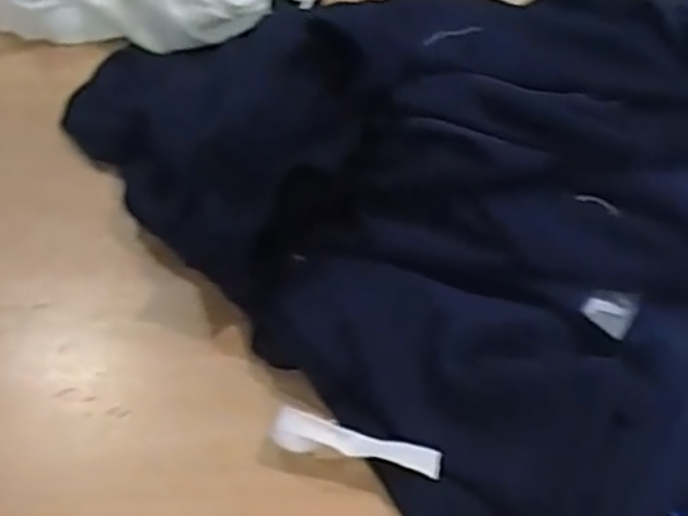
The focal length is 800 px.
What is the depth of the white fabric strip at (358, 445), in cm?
50.8
